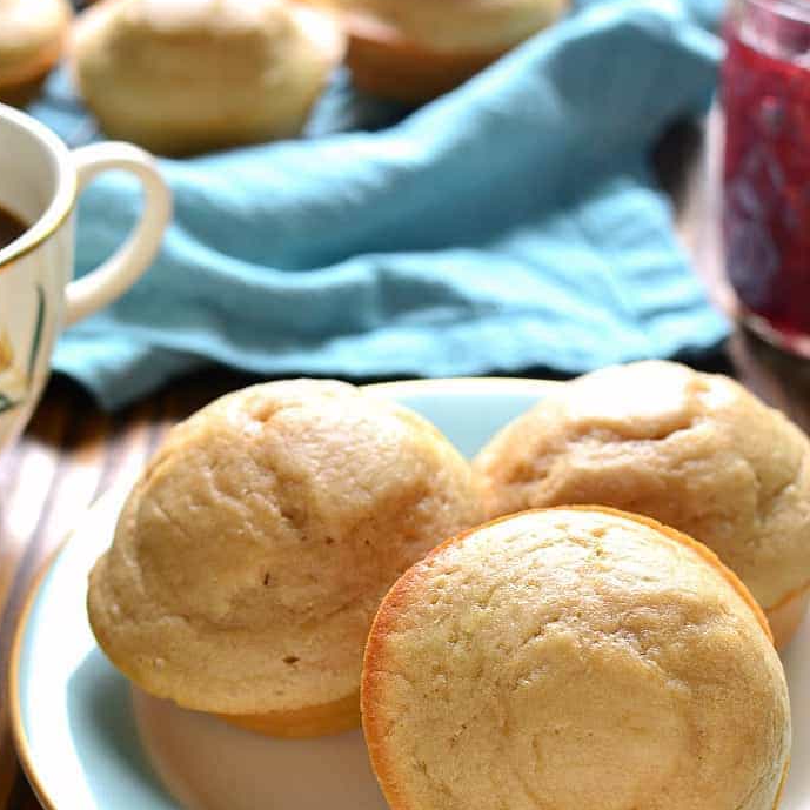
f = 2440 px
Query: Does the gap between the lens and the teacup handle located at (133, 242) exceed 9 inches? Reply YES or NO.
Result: YES
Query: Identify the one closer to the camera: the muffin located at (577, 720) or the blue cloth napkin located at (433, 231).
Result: the muffin
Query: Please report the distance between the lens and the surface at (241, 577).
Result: around 17.5 inches
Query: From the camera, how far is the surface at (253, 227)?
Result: around 23.8 inches
